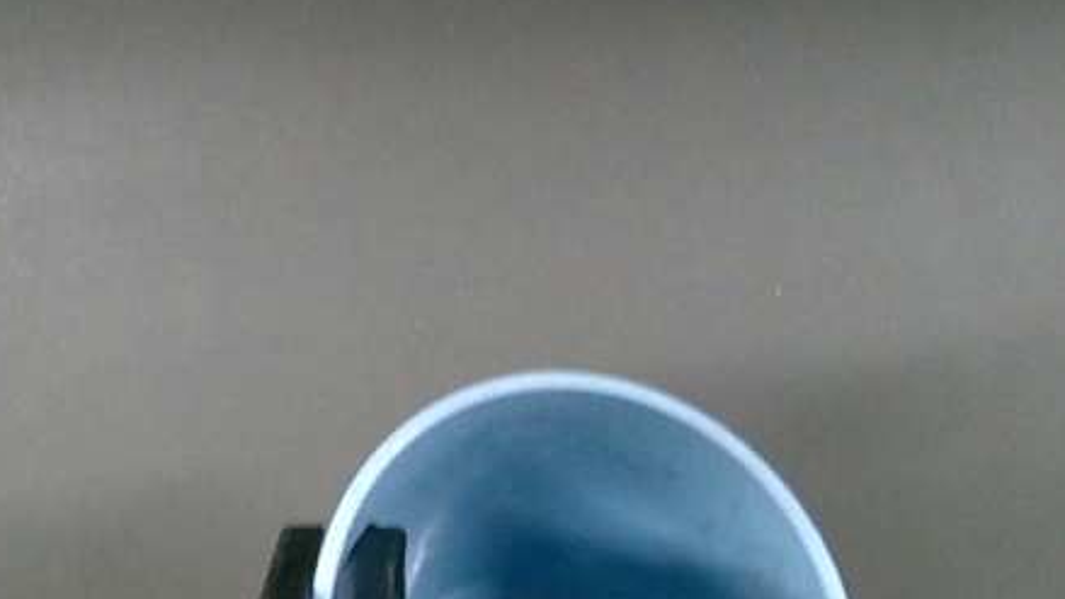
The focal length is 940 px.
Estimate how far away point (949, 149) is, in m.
0.376
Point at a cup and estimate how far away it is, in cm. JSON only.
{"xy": [576, 510], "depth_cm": 18.5}
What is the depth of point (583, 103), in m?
0.377
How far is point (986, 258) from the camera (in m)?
0.375
